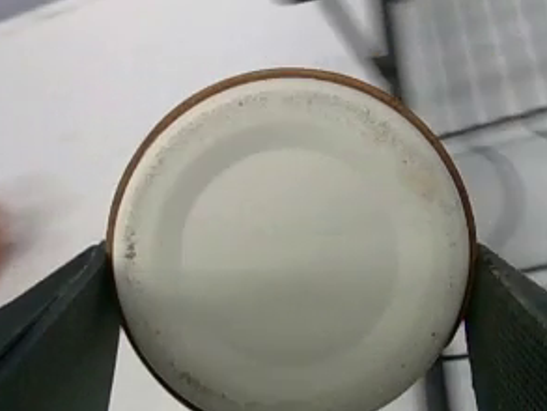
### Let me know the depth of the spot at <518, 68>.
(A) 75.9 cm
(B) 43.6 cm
B

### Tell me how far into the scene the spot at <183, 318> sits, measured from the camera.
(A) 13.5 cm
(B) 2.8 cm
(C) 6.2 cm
A

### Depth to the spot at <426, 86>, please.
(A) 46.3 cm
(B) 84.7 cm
A

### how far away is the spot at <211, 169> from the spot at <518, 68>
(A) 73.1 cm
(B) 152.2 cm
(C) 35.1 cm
C

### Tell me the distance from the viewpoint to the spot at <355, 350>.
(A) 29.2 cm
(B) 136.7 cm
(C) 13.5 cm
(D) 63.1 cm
C

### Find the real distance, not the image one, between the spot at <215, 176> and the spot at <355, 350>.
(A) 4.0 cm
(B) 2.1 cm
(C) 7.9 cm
A

